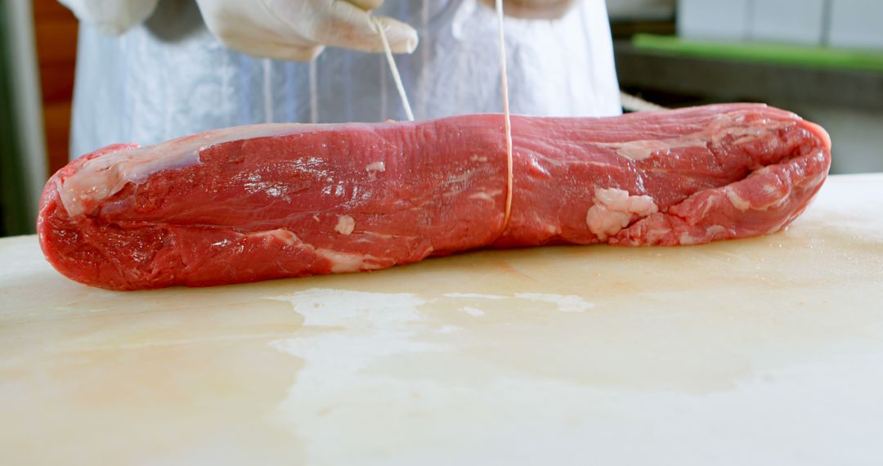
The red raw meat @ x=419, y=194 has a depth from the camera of 704 mm.
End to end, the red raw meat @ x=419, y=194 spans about 440 mm.
